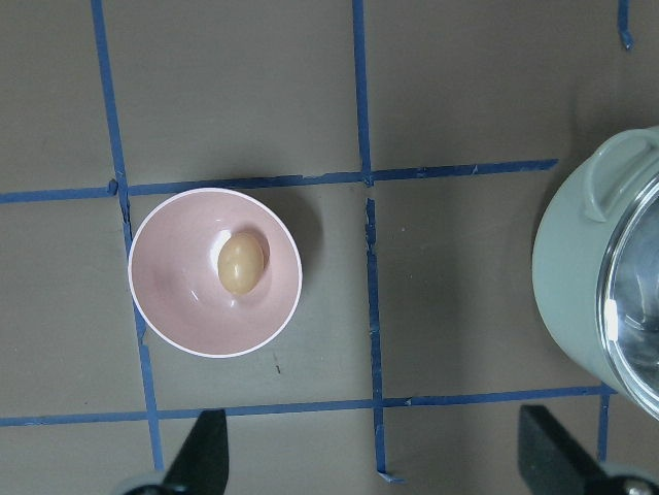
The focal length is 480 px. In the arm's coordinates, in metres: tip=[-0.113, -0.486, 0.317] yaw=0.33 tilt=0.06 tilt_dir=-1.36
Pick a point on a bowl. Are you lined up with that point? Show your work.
Bowl: at (174, 298)
Spot straight below the gripper: (347, 253)
Error right in the picture ≈ -0.164 m
Error up in the picture ≈ -0.037 m
Picture right, in the arm's axes = (cos(yaw), sin(yaw)) = (cos(0.33), sin(0.33)) = (0.946, 0.324)
Picture up, in the arm's axes = (-sin(yaw), cos(yaw)) = (-0.324, 0.946)
Move = error right * picture right + error up * picture up = -0.164 * (0.946, 0.324) + (-0.037) * (-0.324, 0.946) = (-0.143, -0.088) m
Target = tip + move = (-0.113, -0.486) + (-0.143, -0.088) = (-0.256, -0.574) m
Distance to move = sqrt((-0.143)^2 + (-0.088)^2) = 0.168 m
Lined up (within 0.02 m)? 0.168 >= 0.02, so no
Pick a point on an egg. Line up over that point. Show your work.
Egg: at (239, 263)
Spot straight below the gripper: (347, 253)
Error right in the picture ≈ -0.100 m
Error up in the picture ≈ -0.003 m
Picture right, in the arm's axes = (cos(yaw), sin(yaw)) = (cos(0.33), sin(0.33)) = (0.946, 0.324)
Picture up, in the arm's axes = (-sin(yaw), cos(yaw)) = (-0.324, 0.946)
Move = error right * picture right + error up * picture up = -0.100 * (0.946, 0.324) + (-0.003) * (-0.324, 0.946) = (-0.094, -0.035) m
Target = tip + move = (-0.113, -0.486) + (-0.094, -0.035) = (-0.207, -0.521) m
Distance to move = sqrt((-0.094)^2 + (-0.035)^2) = 0.100 m
Lined up before moving (within 0.02 m)? 0.100 >= 0.02, so no
